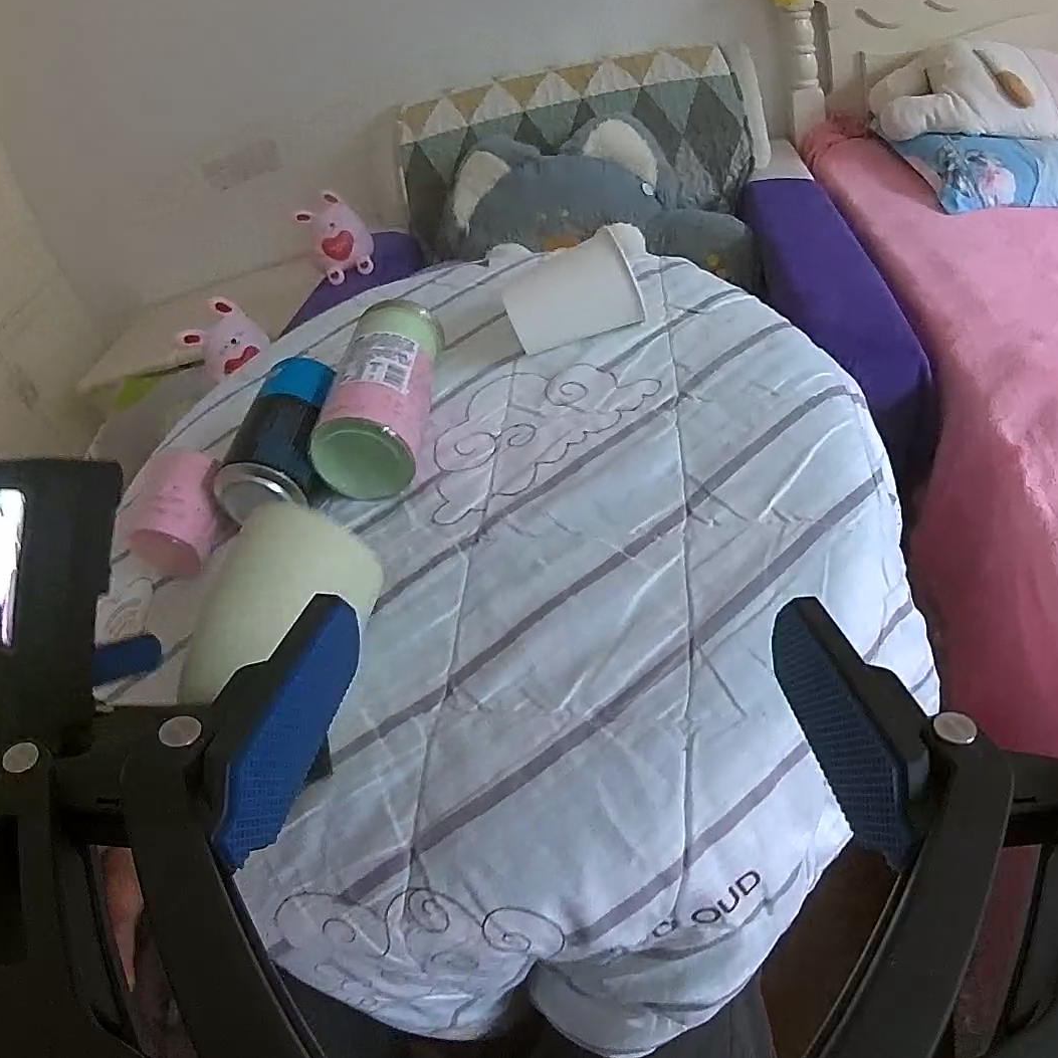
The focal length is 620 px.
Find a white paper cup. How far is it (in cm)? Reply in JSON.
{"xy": [582, 290], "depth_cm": 40.4}
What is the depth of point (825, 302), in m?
0.655
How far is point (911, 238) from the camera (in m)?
0.737
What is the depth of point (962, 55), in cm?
78.6
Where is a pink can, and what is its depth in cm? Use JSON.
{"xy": [375, 413], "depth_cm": 33.8}
